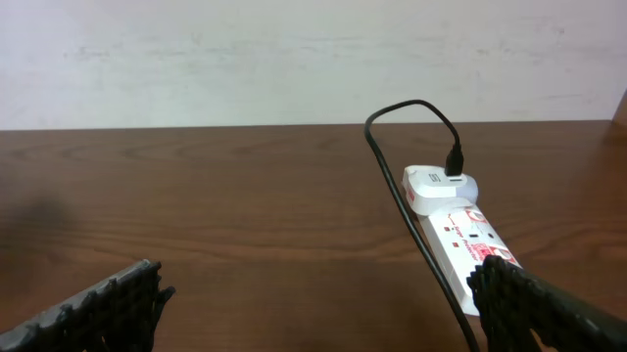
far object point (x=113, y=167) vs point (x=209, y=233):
point (x=113, y=167)
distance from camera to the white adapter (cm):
33.6
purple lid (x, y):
No purple lid visible.
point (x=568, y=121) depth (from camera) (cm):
60.3
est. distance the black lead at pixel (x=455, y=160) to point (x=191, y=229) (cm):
30.5
